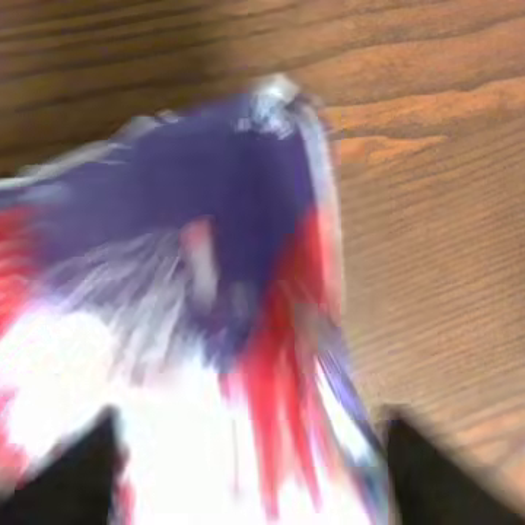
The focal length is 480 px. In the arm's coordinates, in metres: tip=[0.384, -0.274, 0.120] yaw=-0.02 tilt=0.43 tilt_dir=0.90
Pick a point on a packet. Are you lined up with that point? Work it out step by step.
Packet: at (129, 270)
Going straight down, the gripper lands at: (180, 314)
Gap right in the image ~ -0.020 m
Gap up in the image ~ 0.018 m
Image right, in the arm's axes = (cos(yaw), sin(yaw)) = (cos(-0.02), sin(-0.02)) = (1.000, -0.020)
Image up, in the arm's axes = (-sin(yaw), cos(yaw)) = (0.020, 1.000)
Move = gap right * image right + gap up * image up = -0.020 * (1.000, -0.020) + 0.018 * (0.020, 1.000) = (-0.020, 0.018) m
New position = tip + move = (0.384, -0.274) + (-0.020, 0.018) = (0.364, -0.256) m
Distance to move = sqrt((-0.020)**2 + 0.018**2) = 0.027 m
Lined up (within 0.02 m)? 0.027 >= 0.02, so no
